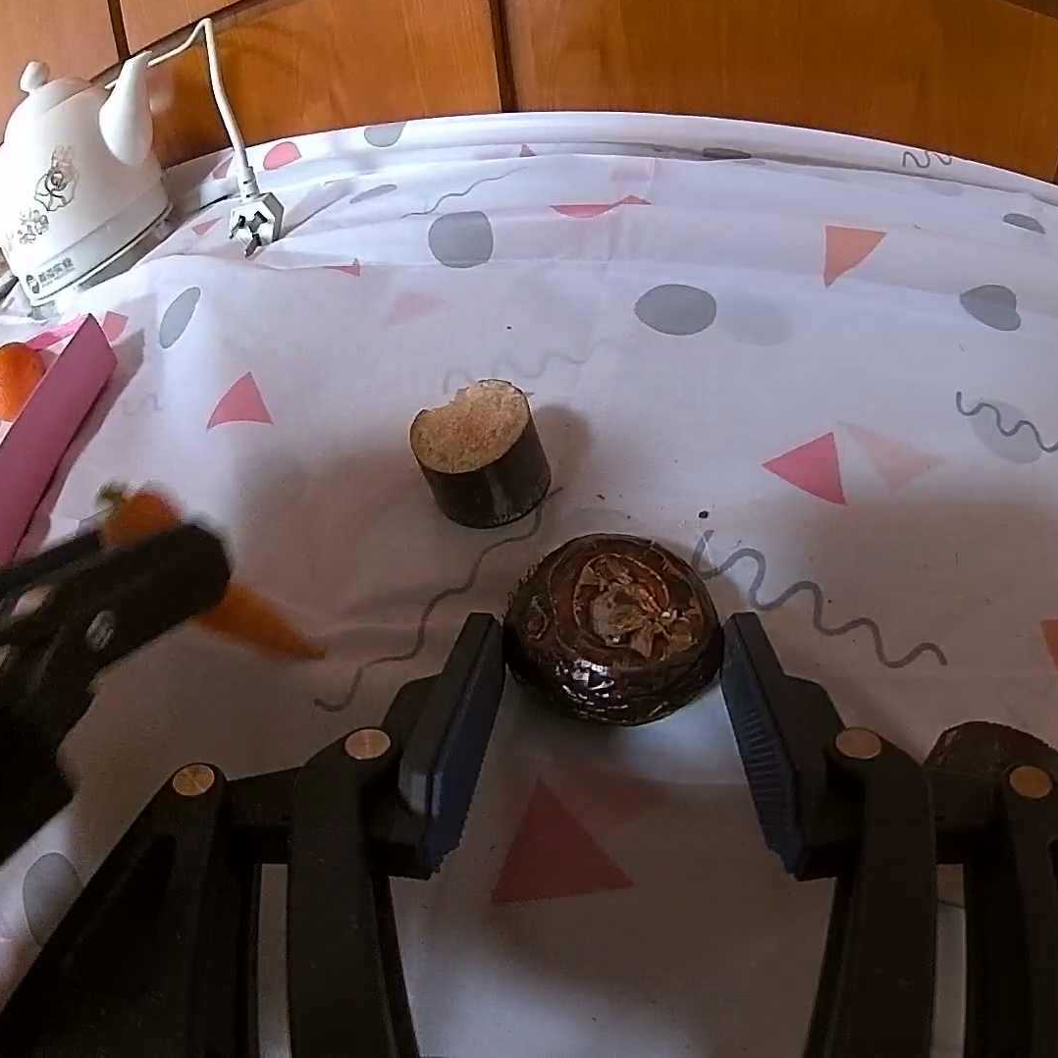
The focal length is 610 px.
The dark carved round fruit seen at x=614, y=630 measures 1.6 inches across.
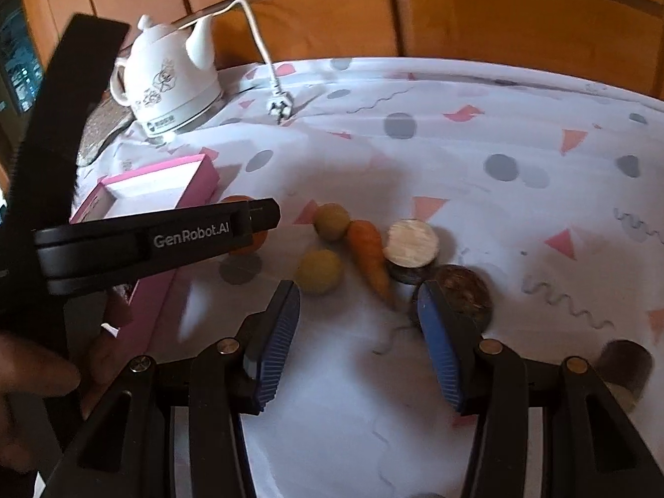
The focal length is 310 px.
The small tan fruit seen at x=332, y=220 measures 0.9 inches across.
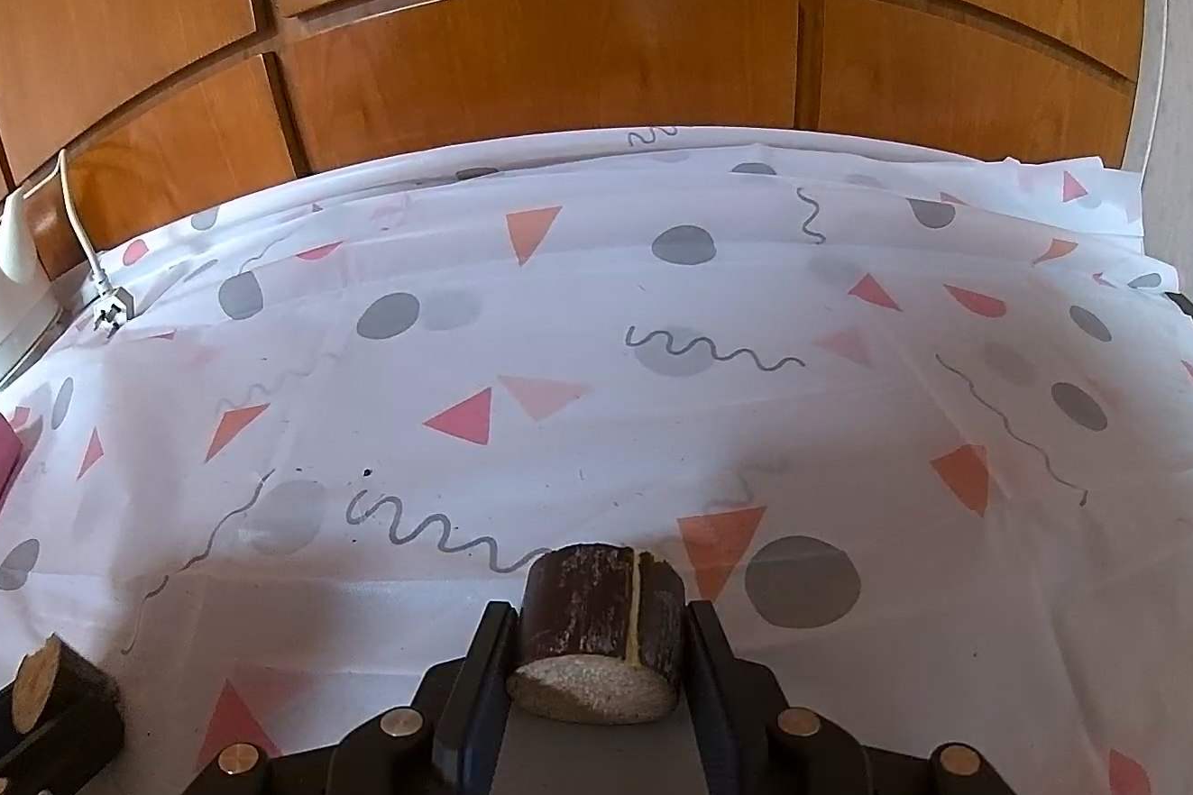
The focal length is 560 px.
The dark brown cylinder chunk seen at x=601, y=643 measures 1.2 inches across.
